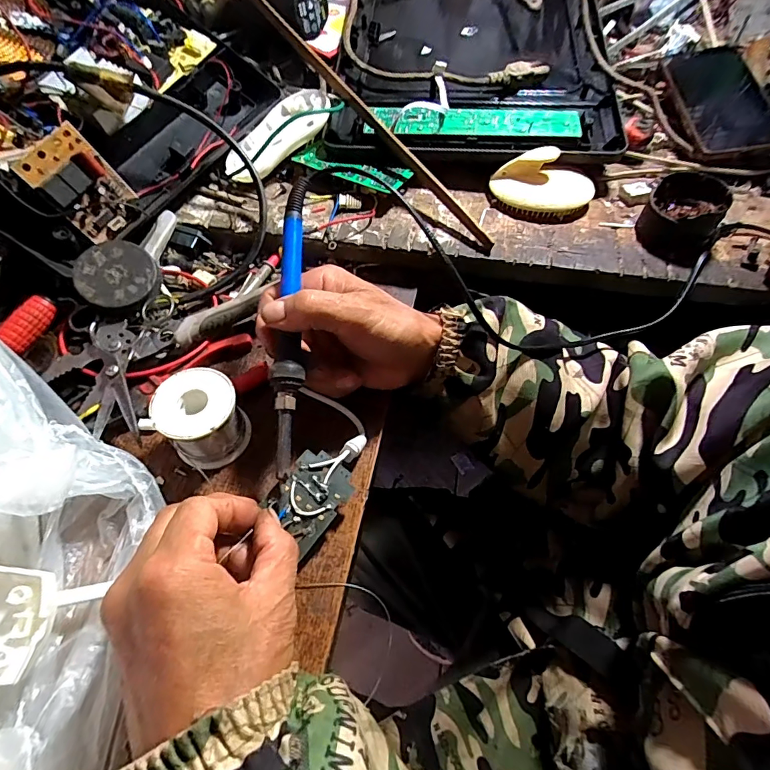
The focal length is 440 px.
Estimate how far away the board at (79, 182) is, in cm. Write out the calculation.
Edge pixels: (30, 145), (118, 237)
Real size across the view ≈ 10.3 cm
Size in pixels = √((118 − 30)² + (237 − 145)²) = 127 px
Depth = focal length × real size / size in pixels = 440 × 10.3 / 127 = 35.7 cm
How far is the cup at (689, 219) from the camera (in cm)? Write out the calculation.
Edge pixels: (708, 174), (656, 257)
Real size across the view ≈ 8.2 cm
Size in pixels = √((708 − 656)² + (257 − 174)²) = 98 px
Depth = focal length × real size / size in pixels = 440 × 8.2 / 98 = 36.8 cm
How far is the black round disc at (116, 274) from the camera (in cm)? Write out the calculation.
Edge pixels: (71, 275), (160, 275)
Real size across the view ≈ 6.8 cm
Size in pixels = 160 − 71 = 89 px
Depth = focal length × real size / size in pixels = 440 × 6.8 / 89 = 33.6 cm
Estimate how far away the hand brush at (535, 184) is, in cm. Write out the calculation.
Edge pixels: (488, 184), (594, 184)
Real size across the view ≈ 9.6 cm
Size in pixels = 594 − 488 = 106 px
Depth = focal length × real size / size in pixels = 440 × 9.6 / 106 = 39.8 cm
